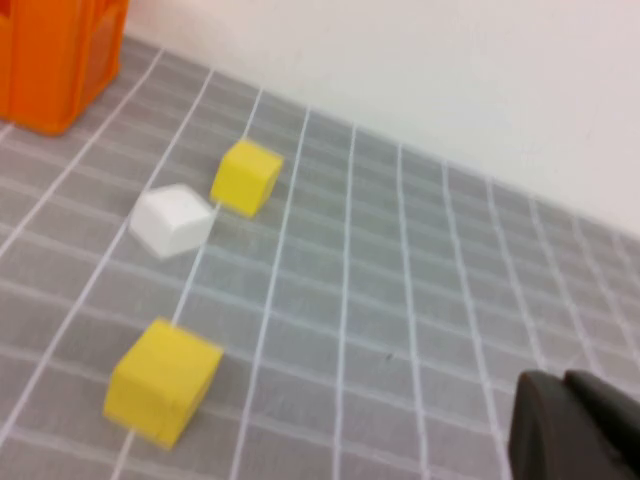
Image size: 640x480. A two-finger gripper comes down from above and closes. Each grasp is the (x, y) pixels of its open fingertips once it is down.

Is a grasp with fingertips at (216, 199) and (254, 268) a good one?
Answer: No

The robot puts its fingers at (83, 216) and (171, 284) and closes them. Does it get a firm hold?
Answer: No

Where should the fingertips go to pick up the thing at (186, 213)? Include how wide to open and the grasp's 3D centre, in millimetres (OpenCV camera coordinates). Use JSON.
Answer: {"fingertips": [[107, 245], [223, 220]], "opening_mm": 84, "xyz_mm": [-93, -14, 383]}

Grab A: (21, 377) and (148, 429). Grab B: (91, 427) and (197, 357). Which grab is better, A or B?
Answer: B

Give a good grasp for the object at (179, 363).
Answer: [[104, 368], [213, 424]]

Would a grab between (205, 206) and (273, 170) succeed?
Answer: Yes

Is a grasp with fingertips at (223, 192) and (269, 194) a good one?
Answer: No

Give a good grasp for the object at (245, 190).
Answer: [[209, 170], [278, 205]]

